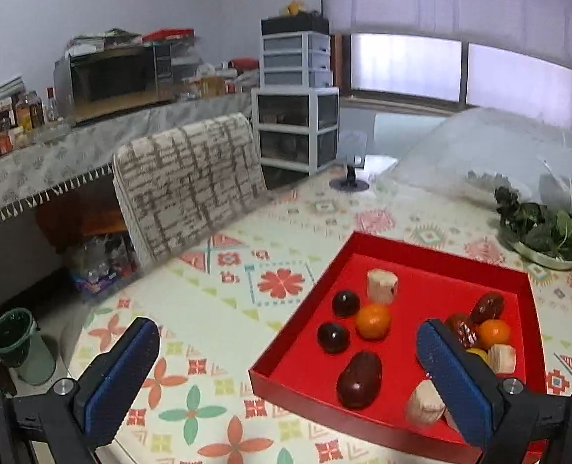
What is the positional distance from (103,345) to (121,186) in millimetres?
351

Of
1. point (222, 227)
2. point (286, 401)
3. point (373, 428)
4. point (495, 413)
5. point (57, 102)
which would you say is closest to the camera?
point (495, 413)

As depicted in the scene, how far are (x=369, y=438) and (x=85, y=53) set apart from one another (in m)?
1.318

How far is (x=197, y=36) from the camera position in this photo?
151.5 cm

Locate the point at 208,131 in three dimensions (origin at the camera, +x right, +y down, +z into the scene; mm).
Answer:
(-178, -231, 658)

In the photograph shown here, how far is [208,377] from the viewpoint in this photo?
0.759 feet

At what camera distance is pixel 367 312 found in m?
0.257

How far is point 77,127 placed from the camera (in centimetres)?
88.7

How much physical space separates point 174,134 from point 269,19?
118.3 cm

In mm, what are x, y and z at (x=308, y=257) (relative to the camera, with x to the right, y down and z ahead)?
(28, 32, 386)

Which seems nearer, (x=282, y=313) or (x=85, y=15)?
(x=282, y=313)

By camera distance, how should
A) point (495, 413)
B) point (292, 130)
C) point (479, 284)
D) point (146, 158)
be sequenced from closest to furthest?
1. point (495, 413)
2. point (479, 284)
3. point (146, 158)
4. point (292, 130)

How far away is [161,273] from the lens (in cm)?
35.8

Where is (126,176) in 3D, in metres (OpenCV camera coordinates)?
(-0.299, -0.103, 0.510)

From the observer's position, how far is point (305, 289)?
13.07 inches

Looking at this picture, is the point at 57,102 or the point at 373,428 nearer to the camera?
the point at 373,428

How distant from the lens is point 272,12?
4.953 ft

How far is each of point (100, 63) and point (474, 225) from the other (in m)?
1.293

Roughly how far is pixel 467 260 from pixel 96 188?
1.513m

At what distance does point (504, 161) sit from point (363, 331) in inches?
19.61

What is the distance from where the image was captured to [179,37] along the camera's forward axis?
4.359 ft

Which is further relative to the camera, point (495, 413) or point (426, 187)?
point (426, 187)

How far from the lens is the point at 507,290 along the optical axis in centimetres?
29.3
